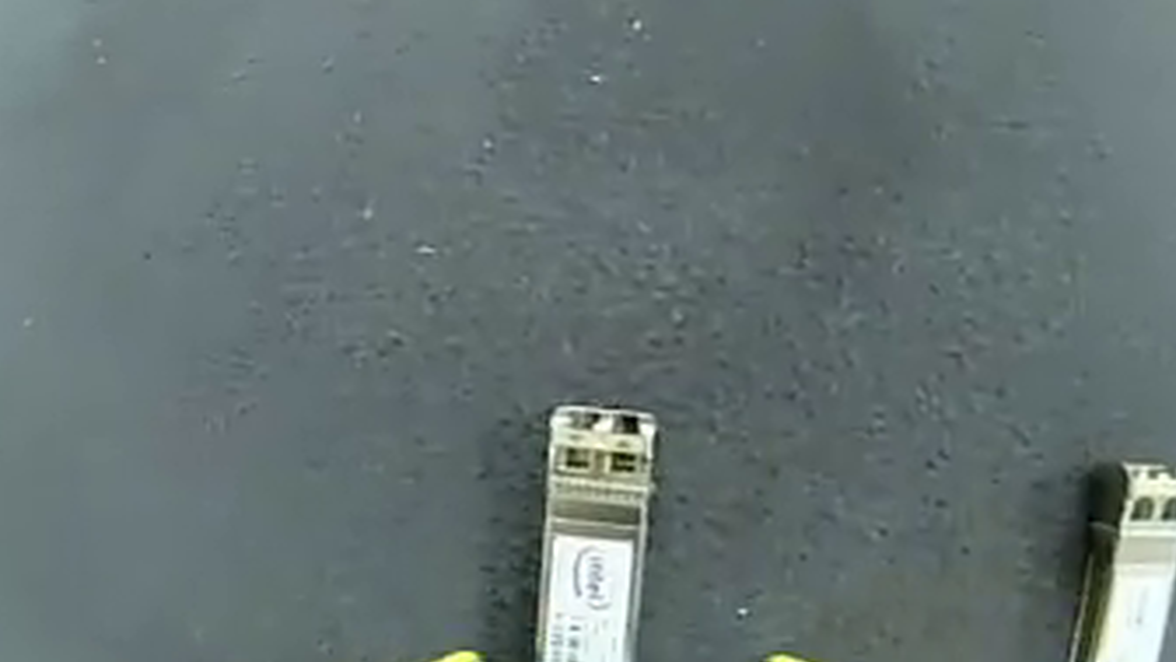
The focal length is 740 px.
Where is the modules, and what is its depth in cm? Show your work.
Pixel: (586, 646)
Edge pixels: (540, 594), (638, 601)
Size in the image = sqrt((638 - 540)^2 + (601 - 594)^2) = 98 px
Actual size: about 1.4 cm
Distance from the camera = focal length * actual size / size in the image = 740 * 1.4 / 98 = 10.6 cm
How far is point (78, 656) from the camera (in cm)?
11.5
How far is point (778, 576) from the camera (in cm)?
10.3
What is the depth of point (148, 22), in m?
0.120
